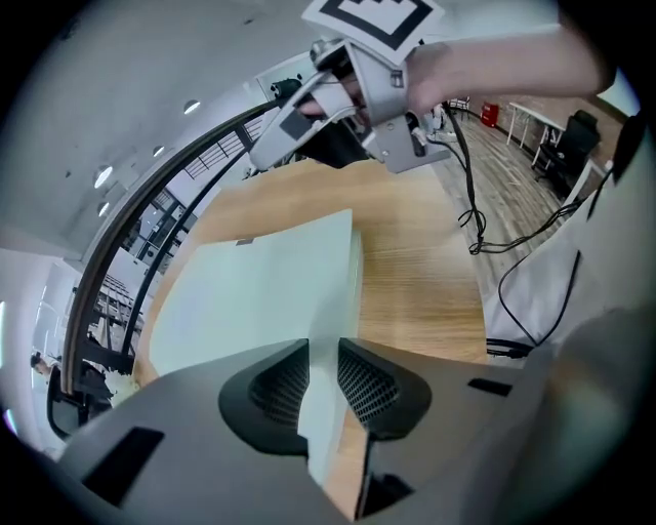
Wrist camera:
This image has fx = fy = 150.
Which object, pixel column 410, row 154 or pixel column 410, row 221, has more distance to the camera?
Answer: Pixel column 410, row 221, it's more distant.
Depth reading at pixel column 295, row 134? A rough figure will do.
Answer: 10 centimeters or so.
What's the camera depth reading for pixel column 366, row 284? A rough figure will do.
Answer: Depth: 19 centimeters.
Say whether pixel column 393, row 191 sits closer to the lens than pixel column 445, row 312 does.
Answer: no
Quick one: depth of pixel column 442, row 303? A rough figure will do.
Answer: It's 15 centimeters away.
